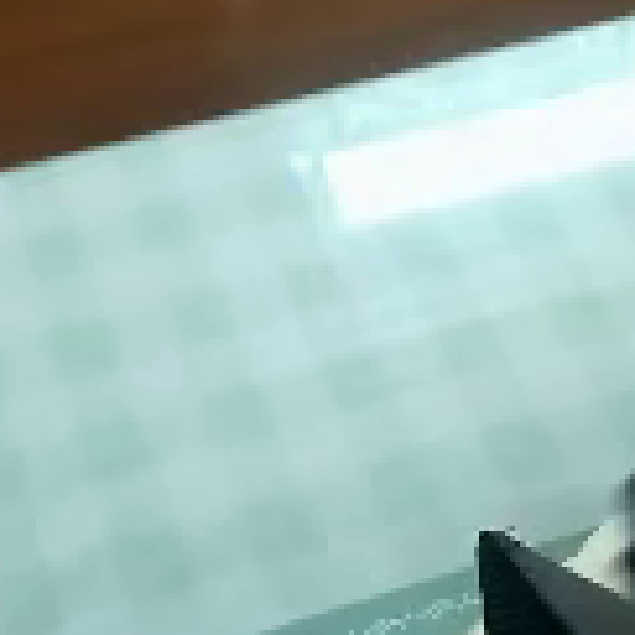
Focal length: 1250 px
Operator: Where along the depth axis is the spot at pixel 174,366, counting from the camera?
Robot: 77.2 cm
Operator: What's the depth to the spot at pixel 569,39?
Robot: 93.6 cm
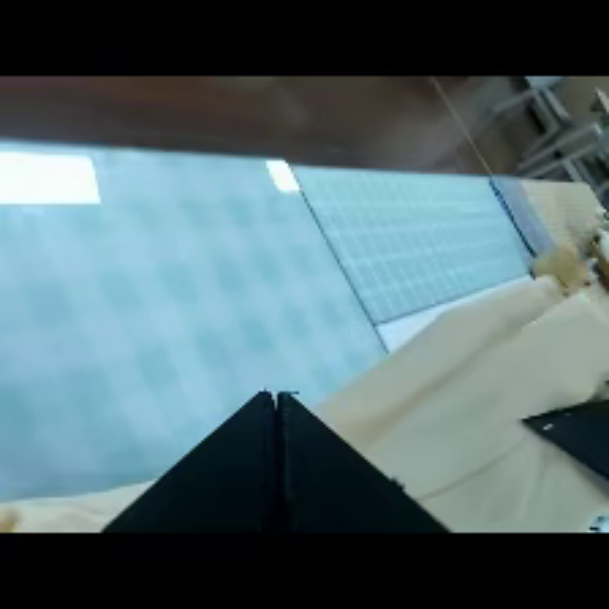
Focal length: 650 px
Operator: Where along the depth axis is the spot at pixel 93,414, counting from the camera?
Robot: 52.0 cm
Operator: What's the depth to the spot at pixel 110,327?
Robot: 56.9 cm
